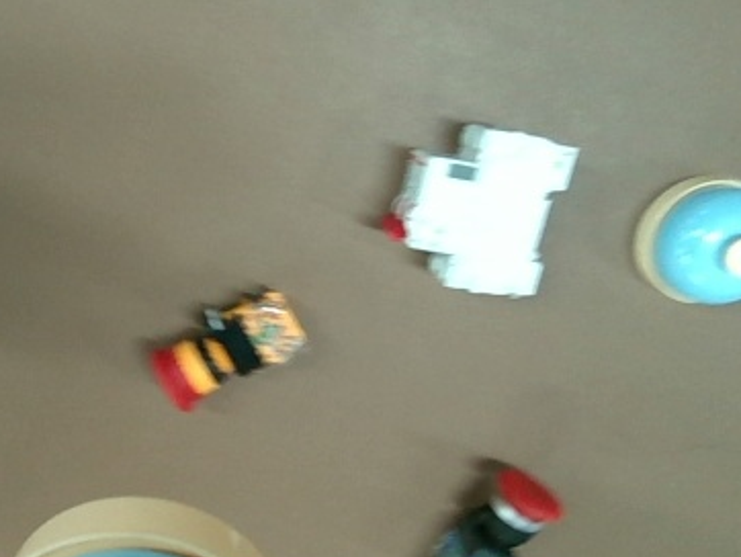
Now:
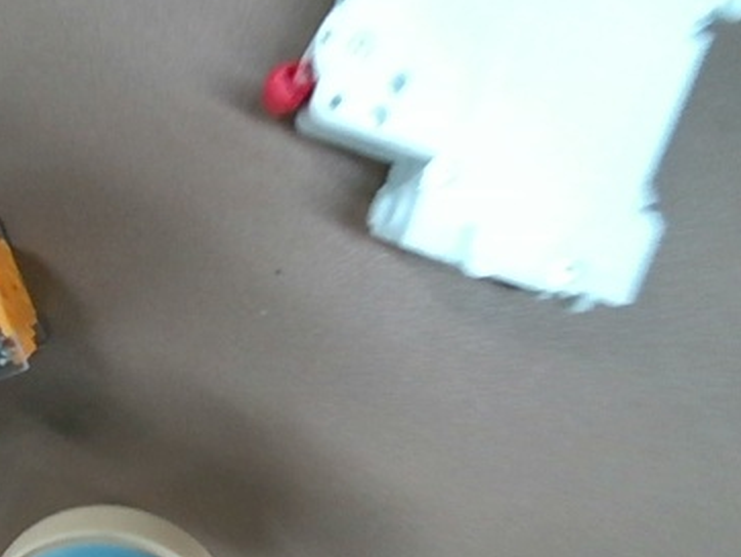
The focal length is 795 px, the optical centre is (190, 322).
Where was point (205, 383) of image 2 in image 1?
[367, 339]
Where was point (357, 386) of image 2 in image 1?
[431, 331]
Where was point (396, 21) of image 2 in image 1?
[435, 210]
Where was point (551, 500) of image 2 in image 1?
[520, 366]
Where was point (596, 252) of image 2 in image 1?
[518, 279]
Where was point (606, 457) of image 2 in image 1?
[541, 345]
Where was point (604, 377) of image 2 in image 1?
[536, 313]
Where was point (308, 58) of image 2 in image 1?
[399, 217]
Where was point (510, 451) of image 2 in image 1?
[500, 348]
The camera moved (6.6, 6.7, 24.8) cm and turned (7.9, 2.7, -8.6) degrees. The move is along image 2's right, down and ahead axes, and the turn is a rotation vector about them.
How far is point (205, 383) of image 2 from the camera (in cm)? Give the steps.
Match in image 1: (367, 339)
Lens distortion: small
With the camera's turn undone = (367, 339) rotated by (-7.9, -2.7, 8.6) degrees = (318, 472)
Disparity in x = 318 - 205 = 113 px
Pixels from centre = 318 - 190 = 128 px
Depth = (focal length * move right - pixels from centre * move ahead) / disparity = (795 * 6.6 - 128 * 24.8) / 113 = (5247 - 3174.4) / 113 = 2072.6 / 113 = 18.3 cm
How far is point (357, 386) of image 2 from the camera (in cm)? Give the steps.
Match in image 1: (431, 331)
Lens distortion: small
With the camera's turn undone = (431, 331) rotated by (-7.9, -2.7, 8.6) degrees = (382, 474)
Disparity in y = 474 - 386 = 88 px
Pixels from centre = 474 - 322 = 152 px
Depth = (focal length * move down - pixels from centre * move ahead) / disparity = (795 * 6.7 - 152 * 24.8) / 88 = (5326.5 - 3769.6) / 88 = 1556.9 / 88 = 17.7 cm
